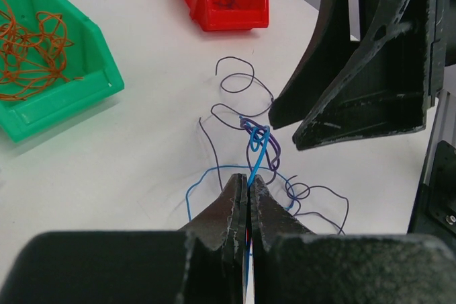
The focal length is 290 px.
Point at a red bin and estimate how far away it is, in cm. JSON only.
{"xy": [235, 14], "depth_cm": 46.5}
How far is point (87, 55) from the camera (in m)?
0.317
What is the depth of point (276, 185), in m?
0.364
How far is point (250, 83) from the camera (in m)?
0.453
